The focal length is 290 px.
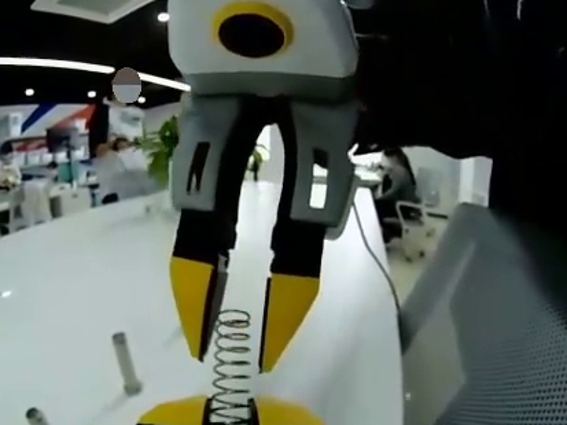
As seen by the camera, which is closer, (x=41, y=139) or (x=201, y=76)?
(x=201, y=76)

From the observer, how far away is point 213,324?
0.12 meters

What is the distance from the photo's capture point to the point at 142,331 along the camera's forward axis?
0.908ft

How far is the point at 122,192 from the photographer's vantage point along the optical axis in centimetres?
145.9

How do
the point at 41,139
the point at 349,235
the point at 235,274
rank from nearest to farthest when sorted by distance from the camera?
the point at 235,274, the point at 349,235, the point at 41,139

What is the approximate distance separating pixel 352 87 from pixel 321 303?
29.7 cm

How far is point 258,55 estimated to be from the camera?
0.10 m

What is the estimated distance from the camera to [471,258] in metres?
0.26

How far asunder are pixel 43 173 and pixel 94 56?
1.93m

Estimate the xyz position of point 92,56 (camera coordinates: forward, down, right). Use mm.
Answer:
(3164, -2468, -2608)

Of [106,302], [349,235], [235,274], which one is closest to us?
[106,302]

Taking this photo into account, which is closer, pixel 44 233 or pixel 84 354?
pixel 84 354

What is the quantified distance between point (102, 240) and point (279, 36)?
732 millimetres

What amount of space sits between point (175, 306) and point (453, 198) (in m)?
4.38

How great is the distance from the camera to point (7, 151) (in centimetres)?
275.7

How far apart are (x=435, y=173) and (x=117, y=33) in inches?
186.54

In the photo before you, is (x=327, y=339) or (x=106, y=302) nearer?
(x=327, y=339)

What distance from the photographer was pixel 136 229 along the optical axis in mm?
758

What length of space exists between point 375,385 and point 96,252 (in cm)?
59.9

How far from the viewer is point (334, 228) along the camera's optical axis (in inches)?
4.96

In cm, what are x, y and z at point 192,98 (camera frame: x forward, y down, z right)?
(13.6, -6.0, -4.3)

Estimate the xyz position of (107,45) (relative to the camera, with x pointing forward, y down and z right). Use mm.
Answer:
(3051, -2489, -2268)

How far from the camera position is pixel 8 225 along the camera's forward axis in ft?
5.93
